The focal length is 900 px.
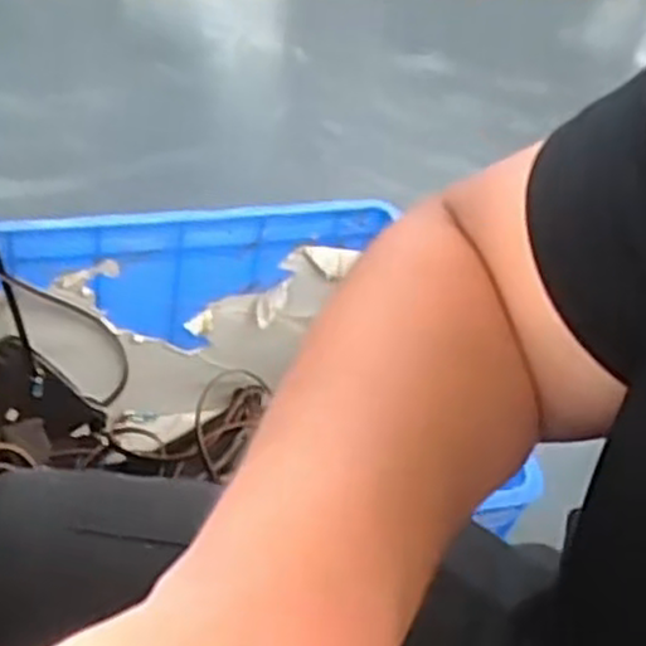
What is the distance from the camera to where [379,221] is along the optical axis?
1.299m

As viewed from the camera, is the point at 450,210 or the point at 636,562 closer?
the point at 636,562

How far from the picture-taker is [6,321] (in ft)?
3.860

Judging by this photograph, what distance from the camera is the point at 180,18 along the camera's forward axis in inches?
103.13

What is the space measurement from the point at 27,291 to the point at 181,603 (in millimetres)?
983

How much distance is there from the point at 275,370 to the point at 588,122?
105.2 centimetres

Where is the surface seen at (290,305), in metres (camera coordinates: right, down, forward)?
(-0.050, -0.025, 1.314)

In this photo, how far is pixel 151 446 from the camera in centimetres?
130.8

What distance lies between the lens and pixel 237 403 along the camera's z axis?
1355 millimetres

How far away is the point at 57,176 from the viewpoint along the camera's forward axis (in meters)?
1.857

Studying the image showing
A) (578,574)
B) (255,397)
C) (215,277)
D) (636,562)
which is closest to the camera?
(636,562)

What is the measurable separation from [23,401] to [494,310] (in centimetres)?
102.0

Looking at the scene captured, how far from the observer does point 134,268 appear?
46.95 inches

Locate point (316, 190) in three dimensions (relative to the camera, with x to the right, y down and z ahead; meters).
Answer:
(-0.019, -0.303, 2.109)

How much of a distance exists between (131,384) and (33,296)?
26.2 cm

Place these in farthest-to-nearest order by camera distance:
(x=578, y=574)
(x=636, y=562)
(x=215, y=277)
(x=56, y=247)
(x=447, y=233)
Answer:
(x=215, y=277), (x=56, y=247), (x=447, y=233), (x=578, y=574), (x=636, y=562)

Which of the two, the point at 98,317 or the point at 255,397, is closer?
the point at 98,317

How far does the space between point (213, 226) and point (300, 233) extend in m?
0.125

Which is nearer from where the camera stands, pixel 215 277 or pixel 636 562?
pixel 636 562

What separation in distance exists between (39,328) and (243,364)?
1.081 feet

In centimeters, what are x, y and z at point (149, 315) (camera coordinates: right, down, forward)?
(-24.9, -1.1, 126.2)

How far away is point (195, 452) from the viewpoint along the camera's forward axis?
1239 mm

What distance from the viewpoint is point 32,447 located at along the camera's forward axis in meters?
1.065
